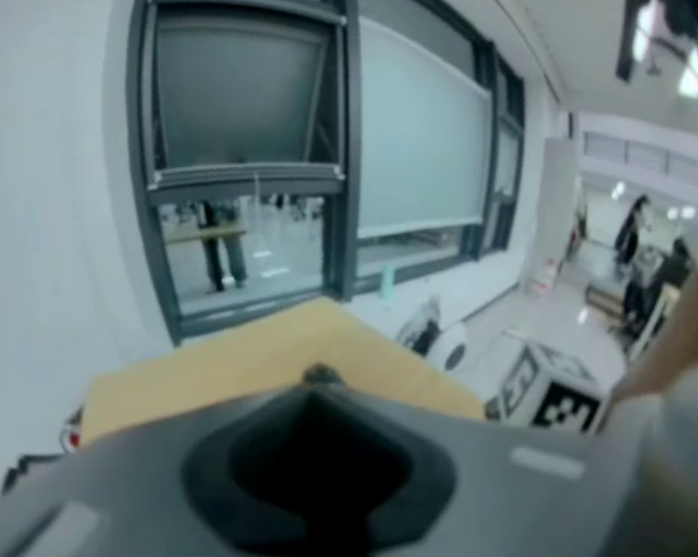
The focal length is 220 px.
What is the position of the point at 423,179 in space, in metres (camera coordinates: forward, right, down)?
(1.349, 0.483, -0.615)

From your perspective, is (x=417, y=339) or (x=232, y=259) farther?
(x=232, y=259)

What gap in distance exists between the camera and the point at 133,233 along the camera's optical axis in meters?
0.501

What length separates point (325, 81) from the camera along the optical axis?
2.847 feet

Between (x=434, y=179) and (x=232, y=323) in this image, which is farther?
(x=434, y=179)

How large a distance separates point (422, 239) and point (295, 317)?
2740 millimetres

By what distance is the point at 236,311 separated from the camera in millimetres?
985

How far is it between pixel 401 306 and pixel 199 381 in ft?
3.668

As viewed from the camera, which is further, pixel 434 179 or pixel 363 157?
pixel 434 179

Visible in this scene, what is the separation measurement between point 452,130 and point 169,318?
1.981 m

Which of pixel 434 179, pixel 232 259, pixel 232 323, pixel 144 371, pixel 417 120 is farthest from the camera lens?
pixel 232 259

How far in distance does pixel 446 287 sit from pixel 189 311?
1598 mm

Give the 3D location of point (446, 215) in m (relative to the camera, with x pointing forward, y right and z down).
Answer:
(1.600, 0.721, -0.455)

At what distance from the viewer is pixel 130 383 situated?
10.89 inches

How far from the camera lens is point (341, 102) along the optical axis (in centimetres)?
85.9

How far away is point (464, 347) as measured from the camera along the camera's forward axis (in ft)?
3.619

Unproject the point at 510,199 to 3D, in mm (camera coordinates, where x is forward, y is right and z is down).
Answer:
(2109, 1720, -812)

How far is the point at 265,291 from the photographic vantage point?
118.8 cm

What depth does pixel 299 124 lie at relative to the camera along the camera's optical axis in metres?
0.992

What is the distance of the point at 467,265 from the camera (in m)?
1.930

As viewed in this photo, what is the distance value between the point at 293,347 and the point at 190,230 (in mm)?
1542

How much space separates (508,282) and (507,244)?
601 mm

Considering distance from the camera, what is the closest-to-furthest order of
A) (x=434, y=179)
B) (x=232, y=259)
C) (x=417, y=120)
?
1. (x=417, y=120)
2. (x=434, y=179)
3. (x=232, y=259)
